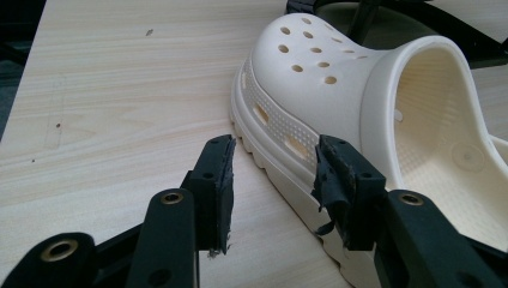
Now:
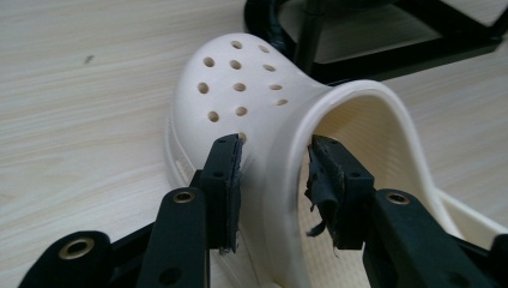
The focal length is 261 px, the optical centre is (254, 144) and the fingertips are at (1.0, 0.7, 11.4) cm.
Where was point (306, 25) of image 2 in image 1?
[360, 14]
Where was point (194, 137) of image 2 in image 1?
[281, 83]
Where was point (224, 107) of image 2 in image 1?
[306, 62]
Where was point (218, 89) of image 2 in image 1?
[297, 50]
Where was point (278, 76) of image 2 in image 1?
[346, 45]
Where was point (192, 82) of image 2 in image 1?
[272, 44]
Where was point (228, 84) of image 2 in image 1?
[305, 47]
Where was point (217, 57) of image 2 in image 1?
[292, 27]
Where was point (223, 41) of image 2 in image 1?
[295, 17]
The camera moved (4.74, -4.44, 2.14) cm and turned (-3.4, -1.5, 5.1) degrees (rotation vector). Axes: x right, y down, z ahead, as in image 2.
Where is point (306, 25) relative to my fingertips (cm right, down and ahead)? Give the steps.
Same point in image 1: (360, 14)
Lens distortion: small
Corrected for the turn = (360, 14) rotated by (3.4, 1.5, -5.1) degrees = (358, -17)
Disparity in x = 358 - 306 = 52 px
Pixels from centre = 358 - 254 = 104 px
Depth = (focal length · move right - pixels from centre · move ahead) / disparity = (261 · 4.74 - 104 · 2.14) / 52 = (1237.14 - 222.56) / 52 = 1014.58 / 52 = 19.5 cm
Right of the camera = (x - centre x) · depth / focal length = (306 - 254) · 19.5 / 261 = 3.9 cm
Down from the camera = (y - centre y) · depth / focal length = (25 - 144) · 19.5 / 261 = -8.9 cm
From the fingertips = (right, down, depth) - fingertips = (3.9, -8.9, 19.5) - (1.0, 0.7, 11.4) = (2.9, -9.6, 8.1) cm
If I closed now, would that point be between the fingertips? no
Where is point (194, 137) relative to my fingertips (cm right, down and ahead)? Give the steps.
Same point in image 1: (281, 83)
Lens distortion: small
Corrected for the turn = (281, 83) rotated by (3.4, 1.5, -5.1) degrees = (282, 64)
Disparity in x = 282 - 194 = 88 px
Pixels from centre = 282 - 254 = 28 px
Depth = (focal length · move right - pixels from centre · move ahead) / disparity = (261 · 4.74 - 28 · 2.14) / 88 = (1237.14 - 59.92) / 88 = 1177.22 / 88 = 13.4 cm
Right of the camera = (x - centre x) · depth / focal length = (194 - 254) · 13.4 / 261 = -3.1 cm
Down from the camera = (y - centre y) · depth / focal length = (137 - 144) · 13.4 / 261 = -0.4 cm
From the fingertips = (right, down, depth) - fingertips = (-3.1, -0.4, 13.4) - (1.0, 0.7, 11.4) = (-4.1, -1.1, 2.0) cm
If I closed now, would that point be between the fingertips? no
